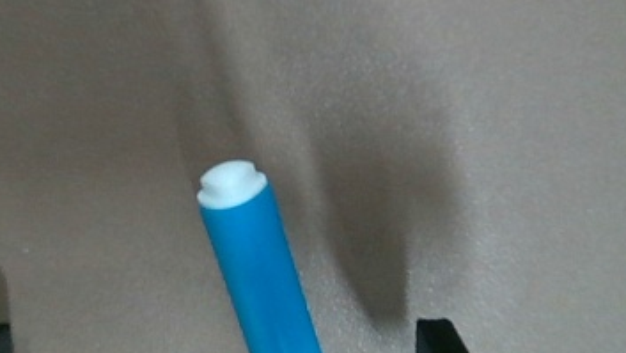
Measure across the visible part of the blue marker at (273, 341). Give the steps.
Actual size: about 1.5 cm
Edges: (248, 349), (314, 329)
Size in the image = sqrt((314 - 248)^2 + (349 - 329)^2) = 69 px
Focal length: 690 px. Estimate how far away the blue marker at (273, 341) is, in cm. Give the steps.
Distance = focal length * actual size / size in the image = 690 * 1.5 / 69 = 15.0 cm
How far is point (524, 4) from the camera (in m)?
0.144
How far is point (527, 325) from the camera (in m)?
0.157
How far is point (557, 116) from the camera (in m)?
0.148
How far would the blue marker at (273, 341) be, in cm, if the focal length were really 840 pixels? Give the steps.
Distance = focal length * actual size / size in the image = 840 * 1.5 / 69 = 18.3 cm
